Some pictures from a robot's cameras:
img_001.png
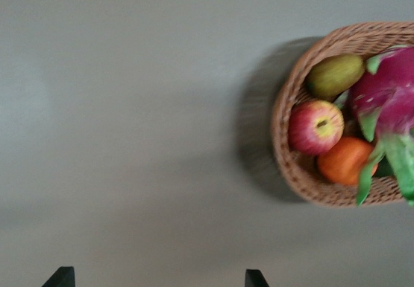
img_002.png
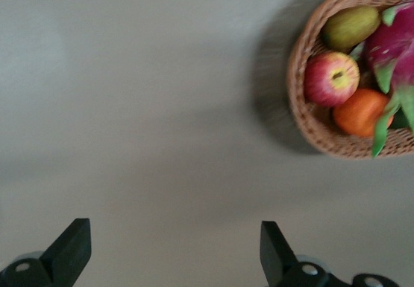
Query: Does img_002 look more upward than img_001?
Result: no
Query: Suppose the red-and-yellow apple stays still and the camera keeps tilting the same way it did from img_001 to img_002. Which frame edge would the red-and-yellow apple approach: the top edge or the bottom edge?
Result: the top edge
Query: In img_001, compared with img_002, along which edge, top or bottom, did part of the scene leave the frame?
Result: bottom
